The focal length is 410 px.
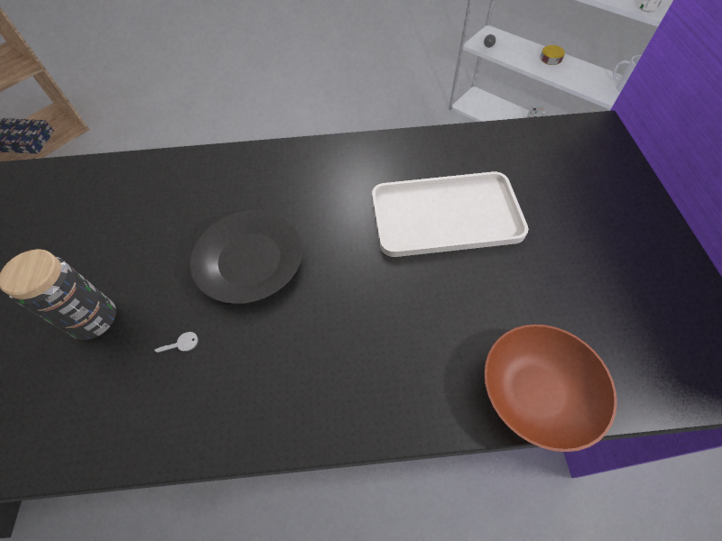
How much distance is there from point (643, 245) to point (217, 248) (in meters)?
0.670

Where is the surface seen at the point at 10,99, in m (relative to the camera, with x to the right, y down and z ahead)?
(-1.762, -0.859, 2.063)

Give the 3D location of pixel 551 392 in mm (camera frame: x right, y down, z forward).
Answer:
(243, 156, 524)

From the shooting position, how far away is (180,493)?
3.687 feet

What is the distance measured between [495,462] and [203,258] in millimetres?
972

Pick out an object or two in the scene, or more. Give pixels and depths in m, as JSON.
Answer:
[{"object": "key", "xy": [182, 343], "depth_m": 0.573}, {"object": "plate", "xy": [246, 256], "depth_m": 0.646}, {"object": "bowl", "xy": [550, 388], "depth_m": 0.527}, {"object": "tray", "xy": [447, 214], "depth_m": 0.681}]

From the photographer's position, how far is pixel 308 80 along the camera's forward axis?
2.078m

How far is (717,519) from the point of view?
1.059 metres

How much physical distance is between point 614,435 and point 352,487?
0.805 m

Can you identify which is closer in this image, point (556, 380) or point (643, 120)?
point (556, 380)

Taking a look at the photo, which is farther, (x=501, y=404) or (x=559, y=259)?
(x=559, y=259)

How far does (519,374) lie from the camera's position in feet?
1.762

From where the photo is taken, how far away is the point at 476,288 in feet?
1.999

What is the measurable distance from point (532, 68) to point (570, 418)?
1501 millimetres

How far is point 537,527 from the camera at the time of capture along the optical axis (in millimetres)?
1060

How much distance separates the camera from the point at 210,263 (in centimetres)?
63.5

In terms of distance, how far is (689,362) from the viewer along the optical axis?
544mm

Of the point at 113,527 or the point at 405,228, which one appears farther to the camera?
the point at 113,527
